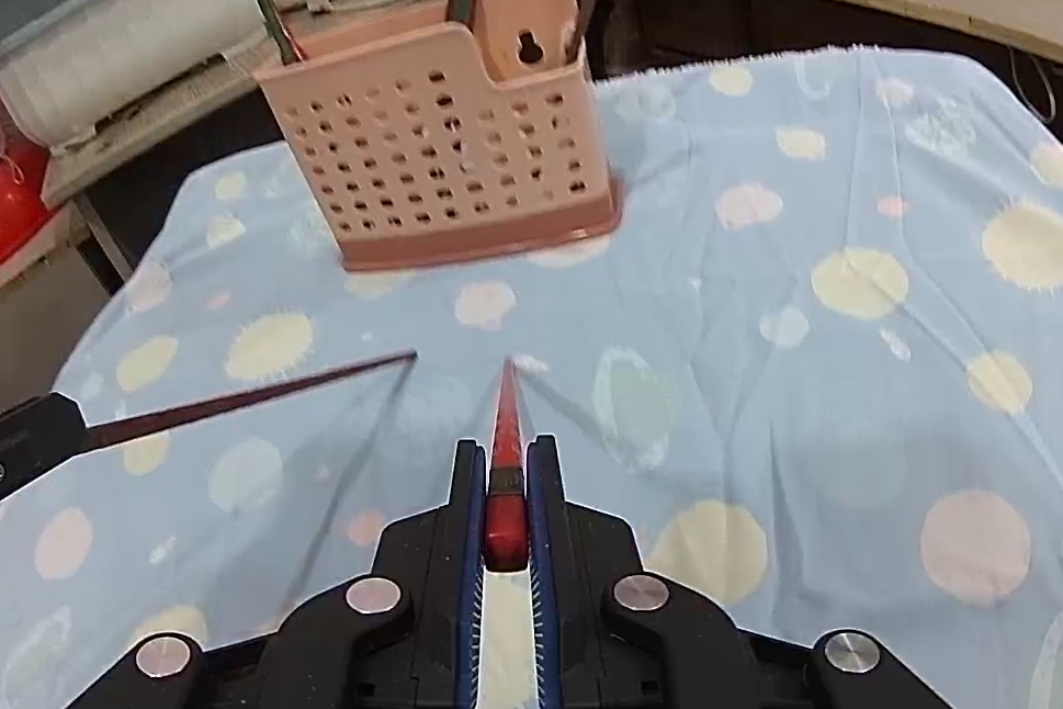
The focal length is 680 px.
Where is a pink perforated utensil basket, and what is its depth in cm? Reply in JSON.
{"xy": [434, 139], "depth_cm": 37.5}
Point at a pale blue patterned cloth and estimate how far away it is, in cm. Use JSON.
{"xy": [873, 368], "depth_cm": 27.4}
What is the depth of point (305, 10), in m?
0.930
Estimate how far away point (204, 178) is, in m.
0.640
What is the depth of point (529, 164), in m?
0.383
